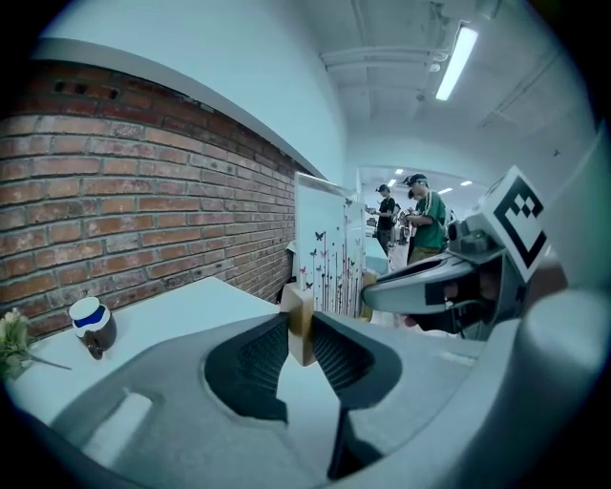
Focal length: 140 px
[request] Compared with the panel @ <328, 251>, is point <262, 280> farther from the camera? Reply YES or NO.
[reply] YES
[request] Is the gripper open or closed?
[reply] The gripper's jaws look closed or nearly closed around a light tan, block-like object.
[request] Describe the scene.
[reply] A wide, fisheye view shows a gripper in front of a white table beside a brick wall. A jar-like container with a white and blue top and some flowers are at the left, and a white panel decorated with butterflies and stems stands further back. People wearing caps are in the background at the right, near another device bearing a black-and-white square marker.
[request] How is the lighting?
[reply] The scene is brightly lit with a cool, bluish-green tint.
